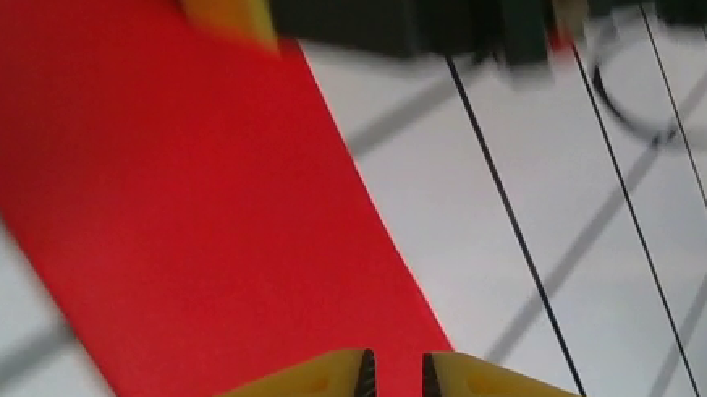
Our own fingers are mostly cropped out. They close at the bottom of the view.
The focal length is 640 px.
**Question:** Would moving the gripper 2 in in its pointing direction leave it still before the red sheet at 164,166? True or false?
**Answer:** true

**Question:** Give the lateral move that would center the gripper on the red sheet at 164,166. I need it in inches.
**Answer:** Maybe 2.4 in to the left.

